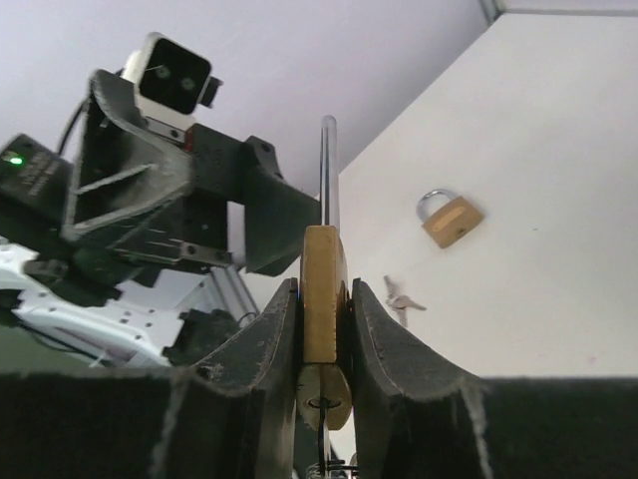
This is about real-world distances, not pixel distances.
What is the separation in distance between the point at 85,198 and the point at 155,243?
0.04 m

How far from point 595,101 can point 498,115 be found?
131 mm

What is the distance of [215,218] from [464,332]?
31.9cm

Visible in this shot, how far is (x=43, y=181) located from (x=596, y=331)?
1.550ft

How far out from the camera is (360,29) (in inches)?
30.51

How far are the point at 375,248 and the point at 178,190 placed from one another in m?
0.48

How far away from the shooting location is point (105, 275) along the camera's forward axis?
326 millimetres

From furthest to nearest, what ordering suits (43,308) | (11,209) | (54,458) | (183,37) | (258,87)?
(258,87), (183,37), (43,308), (11,209), (54,458)

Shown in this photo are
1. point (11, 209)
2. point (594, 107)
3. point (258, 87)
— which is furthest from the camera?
point (258, 87)

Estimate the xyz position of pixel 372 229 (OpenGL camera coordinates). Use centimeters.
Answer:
(8.3, 1.6, -66.4)

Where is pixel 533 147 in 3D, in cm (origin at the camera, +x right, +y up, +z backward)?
(29.1, 12.5, -57.1)

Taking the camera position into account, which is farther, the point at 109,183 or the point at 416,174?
the point at 416,174

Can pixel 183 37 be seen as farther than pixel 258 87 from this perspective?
No

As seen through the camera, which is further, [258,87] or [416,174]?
[258,87]

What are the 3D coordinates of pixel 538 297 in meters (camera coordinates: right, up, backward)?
(0.233, -0.062, -0.446)

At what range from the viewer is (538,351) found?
1.361 ft

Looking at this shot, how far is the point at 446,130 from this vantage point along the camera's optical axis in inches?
27.66

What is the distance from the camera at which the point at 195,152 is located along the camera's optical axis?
0.28 metres

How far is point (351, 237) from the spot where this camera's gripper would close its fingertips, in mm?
537

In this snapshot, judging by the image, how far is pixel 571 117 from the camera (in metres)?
0.56

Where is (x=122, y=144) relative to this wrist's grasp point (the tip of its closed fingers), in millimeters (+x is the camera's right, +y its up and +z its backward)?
(-105, 67, -77)

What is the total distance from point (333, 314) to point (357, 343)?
0.057 ft

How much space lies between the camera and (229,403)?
1.63 inches

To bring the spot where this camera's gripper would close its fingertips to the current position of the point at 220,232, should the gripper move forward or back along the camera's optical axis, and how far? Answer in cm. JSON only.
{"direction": "forward", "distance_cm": 14.0}

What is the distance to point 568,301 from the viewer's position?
42.5cm

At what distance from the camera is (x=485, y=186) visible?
58.0 cm

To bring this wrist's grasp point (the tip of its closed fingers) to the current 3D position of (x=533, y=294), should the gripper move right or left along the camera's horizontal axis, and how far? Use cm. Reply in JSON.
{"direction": "right", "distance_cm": 22.7}
